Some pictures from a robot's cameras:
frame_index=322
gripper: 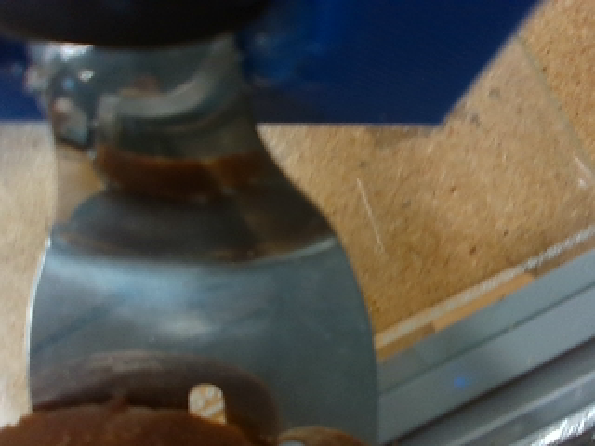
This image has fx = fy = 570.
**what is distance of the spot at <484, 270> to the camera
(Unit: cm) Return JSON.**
{"result_cm": 24.1}

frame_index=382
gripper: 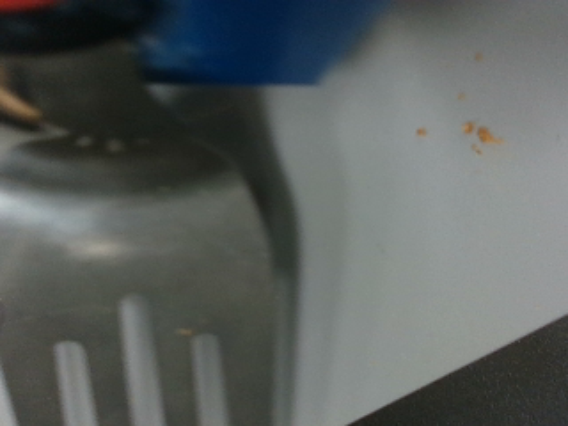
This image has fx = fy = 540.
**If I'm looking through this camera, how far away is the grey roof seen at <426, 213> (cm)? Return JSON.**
{"result_cm": 9.2}

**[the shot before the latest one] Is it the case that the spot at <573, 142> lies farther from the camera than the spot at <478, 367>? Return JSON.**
{"result": true}

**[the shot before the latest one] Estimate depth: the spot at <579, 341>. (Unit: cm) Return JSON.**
{"result_cm": 17.2}

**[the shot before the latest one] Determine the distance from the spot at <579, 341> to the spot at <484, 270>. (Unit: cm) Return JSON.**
{"result_cm": 7.1}

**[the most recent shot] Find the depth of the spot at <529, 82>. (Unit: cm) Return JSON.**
{"result_cm": 8.5}

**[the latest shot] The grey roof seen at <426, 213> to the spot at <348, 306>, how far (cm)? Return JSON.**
{"result_cm": 2.2}

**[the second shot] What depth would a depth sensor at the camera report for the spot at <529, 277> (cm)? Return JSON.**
{"result_cm": 9.9}

